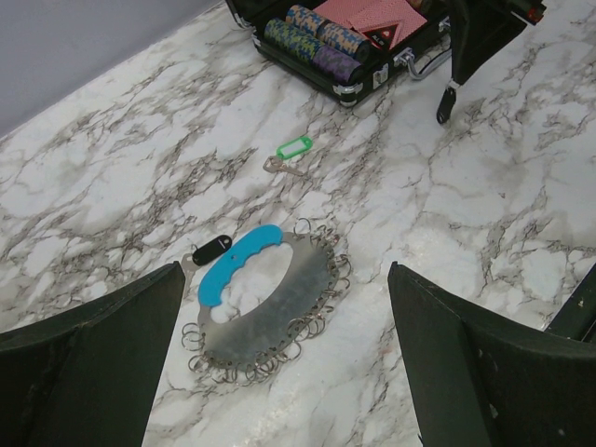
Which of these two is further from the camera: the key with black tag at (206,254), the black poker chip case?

The black poker chip case, it's more distant.

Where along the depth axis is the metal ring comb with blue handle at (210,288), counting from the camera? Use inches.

The metal ring comb with blue handle at (210,288) sits about 15.4 in away.

